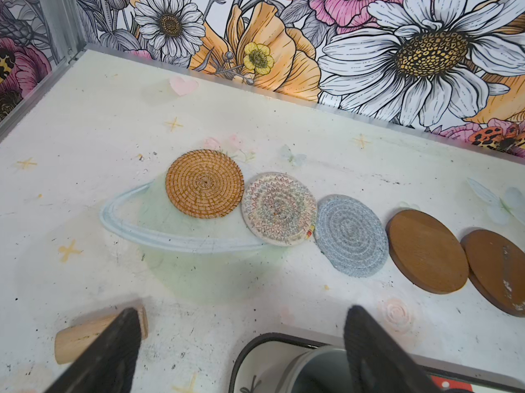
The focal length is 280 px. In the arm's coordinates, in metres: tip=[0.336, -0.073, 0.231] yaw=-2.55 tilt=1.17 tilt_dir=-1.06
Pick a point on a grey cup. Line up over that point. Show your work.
Grey cup: at (312, 381)
Spot straight below the gripper: (200, 383)
Offset right in the image: about 0.101 m
Offset up in the image: about 0.000 m
Image right, in the arm's axes = (cos(yaw), sin(yaw)) = (cos(-2.55), sin(-2.55)) = (-0.830, -0.558)
Image up, in the arm's axes = (-sin(yaw), cos(yaw)) = (0.558, -0.830)
Move = offset right * image right + offset up * image up = 0.101 * (-0.830, -0.558) + 0.000 * (0.558, -0.830) = (-0.084, -0.056) m
Goal = tip + move = (0.336, -0.073) + (-0.084, -0.056) = (0.252, -0.129) m
Length of the move = sqrt((-0.084)^2 + (-0.056)^2) = 0.101 m
Already lined up (within 0.02 m)? 0.101 >= 0.02, so no
